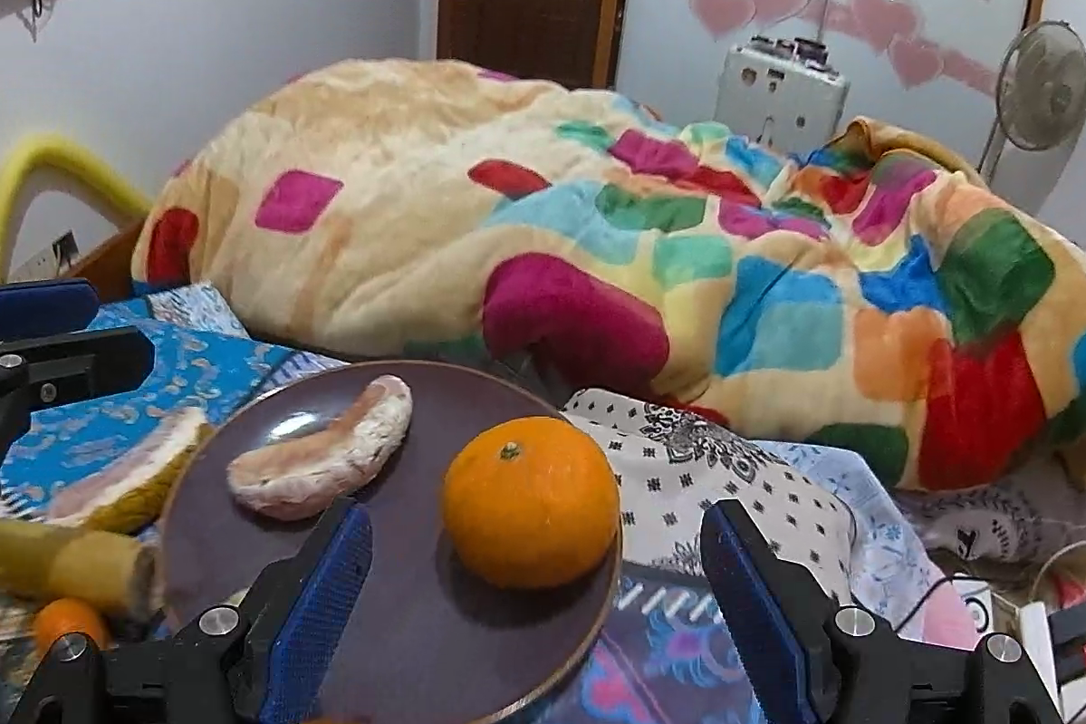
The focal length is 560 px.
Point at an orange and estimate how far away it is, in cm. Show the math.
Location: (531, 491)
Edge pixels: (453, 543), (609, 465)
Size in pixels = sqrt((609 - 453)^2 + (543 - 465)^2) = 174 px
True size ≈ 6.2 cm
Depth = focal length * true size / size in pixels = 560 * 6.2 / 174 = 20.0 cm
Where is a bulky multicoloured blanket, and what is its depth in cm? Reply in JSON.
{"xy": [858, 299], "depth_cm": 47.6}
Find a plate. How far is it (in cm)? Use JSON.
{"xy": [440, 655], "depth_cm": 18.2}
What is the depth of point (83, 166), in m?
0.919
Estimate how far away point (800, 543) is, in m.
0.231
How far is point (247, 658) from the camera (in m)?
0.064
